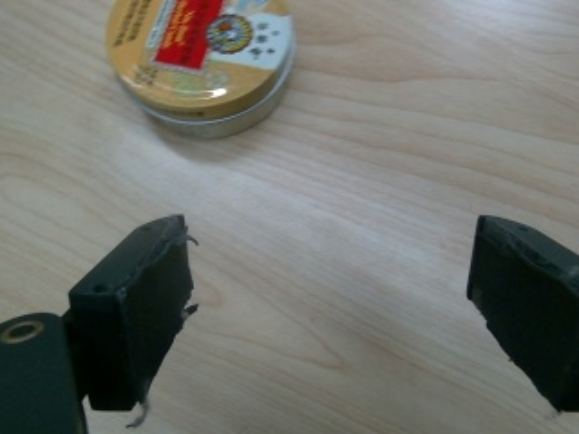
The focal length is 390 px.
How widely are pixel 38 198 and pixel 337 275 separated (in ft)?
0.384

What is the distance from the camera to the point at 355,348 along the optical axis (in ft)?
0.437

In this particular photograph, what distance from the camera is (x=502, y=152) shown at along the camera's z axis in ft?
0.502

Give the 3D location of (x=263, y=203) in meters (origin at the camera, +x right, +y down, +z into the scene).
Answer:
(-0.010, -0.005, 0.149)

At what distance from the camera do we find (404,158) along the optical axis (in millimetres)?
153

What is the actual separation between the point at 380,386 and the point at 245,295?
2.16 inches

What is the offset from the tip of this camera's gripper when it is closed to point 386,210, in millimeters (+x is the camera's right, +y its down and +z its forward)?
(25, -9, 35)

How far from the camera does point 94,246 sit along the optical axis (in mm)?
145

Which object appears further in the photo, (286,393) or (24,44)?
(24,44)

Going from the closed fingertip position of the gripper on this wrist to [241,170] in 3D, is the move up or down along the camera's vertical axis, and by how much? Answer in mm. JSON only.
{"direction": "up", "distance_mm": 24}

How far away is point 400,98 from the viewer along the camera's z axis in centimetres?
16.1

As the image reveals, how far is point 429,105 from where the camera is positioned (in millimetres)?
160

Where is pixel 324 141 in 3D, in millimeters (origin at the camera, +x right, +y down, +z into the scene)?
(14, -30, 156)

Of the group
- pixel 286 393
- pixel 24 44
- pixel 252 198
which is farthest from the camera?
pixel 24 44

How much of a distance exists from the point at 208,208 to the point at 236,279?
2.9 centimetres

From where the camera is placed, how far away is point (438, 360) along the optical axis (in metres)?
0.131

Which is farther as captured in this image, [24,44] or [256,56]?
[24,44]

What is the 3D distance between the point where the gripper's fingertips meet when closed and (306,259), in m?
0.032

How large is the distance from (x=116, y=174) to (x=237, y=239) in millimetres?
55

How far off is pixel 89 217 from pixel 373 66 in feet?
0.424

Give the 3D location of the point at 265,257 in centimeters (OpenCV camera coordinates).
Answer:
(-0.9, 1.5, 14.3)

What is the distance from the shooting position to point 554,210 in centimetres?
14.6

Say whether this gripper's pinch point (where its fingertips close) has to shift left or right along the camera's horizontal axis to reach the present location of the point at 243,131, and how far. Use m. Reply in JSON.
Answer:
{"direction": "left", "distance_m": 0.029}

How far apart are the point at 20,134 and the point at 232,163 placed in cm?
8.7

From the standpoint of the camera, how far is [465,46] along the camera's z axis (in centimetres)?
16.8

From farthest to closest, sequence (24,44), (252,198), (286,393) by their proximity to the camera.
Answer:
(24,44) → (252,198) → (286,393)
